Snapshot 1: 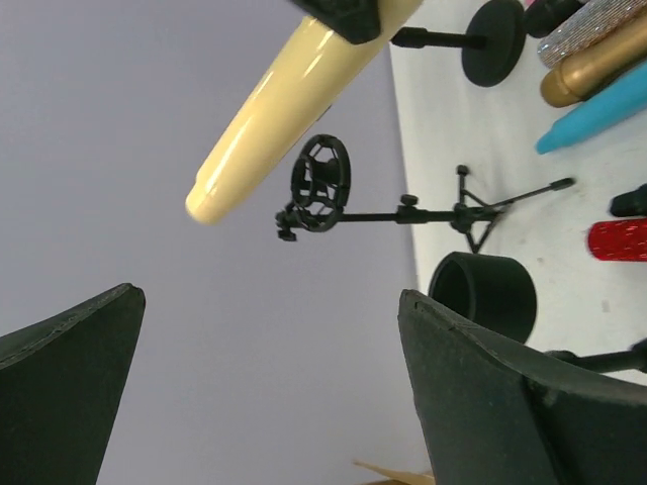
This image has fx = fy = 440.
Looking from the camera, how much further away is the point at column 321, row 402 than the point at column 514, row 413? Approximately 653 mm
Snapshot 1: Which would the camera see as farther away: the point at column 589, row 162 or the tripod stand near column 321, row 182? The point at column 589, row 162
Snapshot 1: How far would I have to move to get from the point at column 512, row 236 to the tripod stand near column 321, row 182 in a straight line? Approximately 310 mm
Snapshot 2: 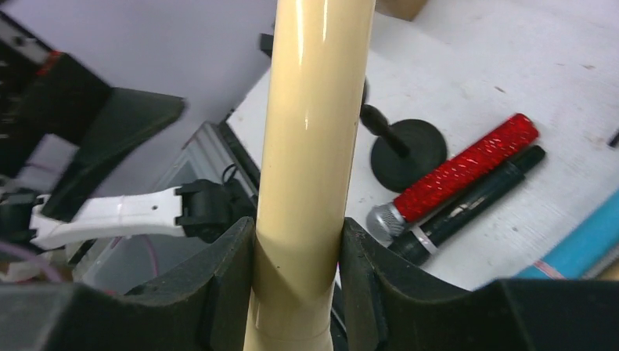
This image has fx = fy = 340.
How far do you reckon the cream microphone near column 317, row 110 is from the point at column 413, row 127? Approximately 418 mm
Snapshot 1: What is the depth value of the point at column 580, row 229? Approximately 501 mm
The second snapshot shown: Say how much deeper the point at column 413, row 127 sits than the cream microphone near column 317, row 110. Approximately 388 mm
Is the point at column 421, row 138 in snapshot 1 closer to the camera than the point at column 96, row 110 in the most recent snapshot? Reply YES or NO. NO
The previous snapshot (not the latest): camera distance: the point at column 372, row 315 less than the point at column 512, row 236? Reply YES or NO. NO
